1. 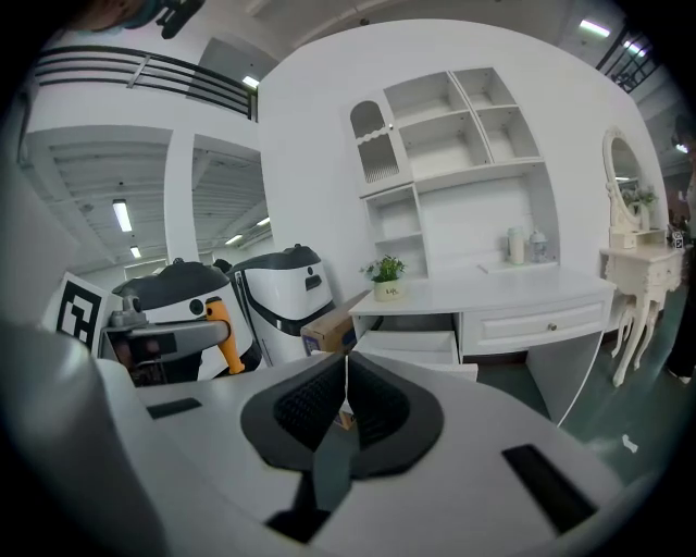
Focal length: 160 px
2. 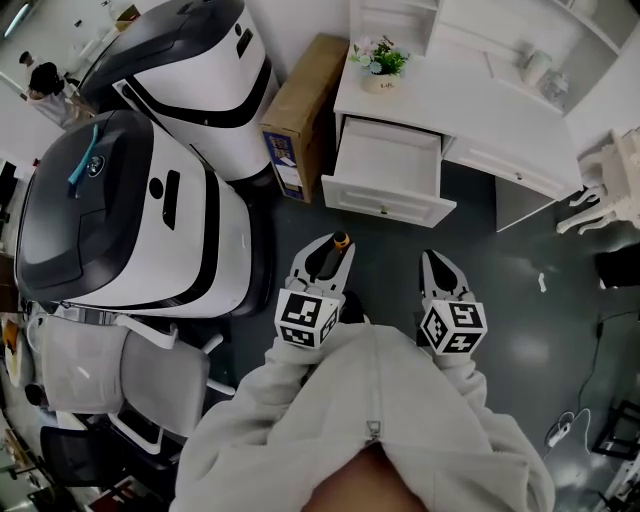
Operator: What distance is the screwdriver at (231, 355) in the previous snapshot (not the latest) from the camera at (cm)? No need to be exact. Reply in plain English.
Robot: Seen from the camera, the screwdriver at (231, 355) in the previous snapshot (not the latest) lies at a depth of 15 centimetres.
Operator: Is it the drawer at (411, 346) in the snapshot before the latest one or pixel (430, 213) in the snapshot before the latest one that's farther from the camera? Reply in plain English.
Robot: Comparing the drawer at (411, 346) in the snapshot before the latest one with pixel (430, 213) in the snapshot before the latest one, the object at greater depth is pixel (430, 213) in the snapshot before the latest one.
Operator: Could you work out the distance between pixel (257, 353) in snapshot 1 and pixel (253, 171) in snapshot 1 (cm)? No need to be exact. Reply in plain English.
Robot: Taking depth into account, pixel (257, 353) in snapshot 1 and pixel (253, 171) in snapshot 1 are 270 centimetres apart.
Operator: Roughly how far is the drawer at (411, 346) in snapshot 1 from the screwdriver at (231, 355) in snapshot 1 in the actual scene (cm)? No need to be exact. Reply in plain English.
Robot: From the drawer at (411, 346) in snapshot 1 to the screwdriver at (231, 355) in snapshot 1 it is 60 centimetres.
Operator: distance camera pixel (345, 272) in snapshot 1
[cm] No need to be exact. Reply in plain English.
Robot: Pixel (345, 272) in snapshot 1 sits 126 centimetres from the camera.
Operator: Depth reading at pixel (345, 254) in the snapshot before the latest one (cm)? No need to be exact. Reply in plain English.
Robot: Pixel (345, 254) in the snapshot before the latest one has a depth from the camera of 123 centimetres.
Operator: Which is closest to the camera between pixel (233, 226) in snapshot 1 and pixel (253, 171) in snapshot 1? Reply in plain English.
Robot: In the comparison between pixel (233, 226) in snapshot 1 and pixel (253, 171) in snapshot 1, the closer to the camera is pixel (253, 171) in snapshot 1.
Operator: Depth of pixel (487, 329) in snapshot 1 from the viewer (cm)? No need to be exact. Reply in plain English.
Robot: Pixel (487, 329) in snapshot 1 is at a depth of 40 centimetres.
